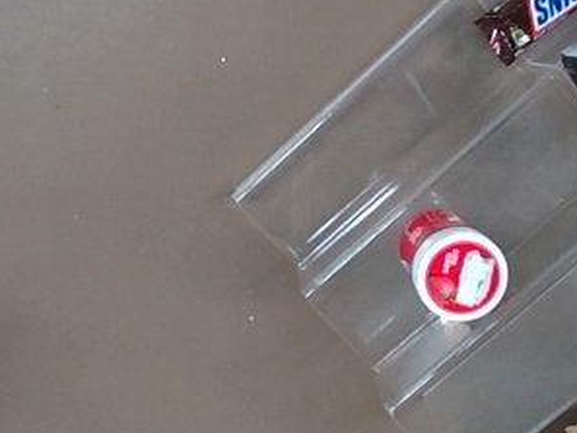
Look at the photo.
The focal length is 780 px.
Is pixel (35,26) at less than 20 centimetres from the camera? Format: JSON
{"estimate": false}

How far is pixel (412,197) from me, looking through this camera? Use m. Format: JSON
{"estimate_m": 0.59}

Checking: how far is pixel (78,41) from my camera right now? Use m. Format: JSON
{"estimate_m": 0.59}

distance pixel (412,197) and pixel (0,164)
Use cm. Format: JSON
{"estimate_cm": 32}

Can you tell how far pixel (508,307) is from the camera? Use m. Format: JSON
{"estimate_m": 0.53}

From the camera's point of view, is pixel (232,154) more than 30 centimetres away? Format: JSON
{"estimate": true}

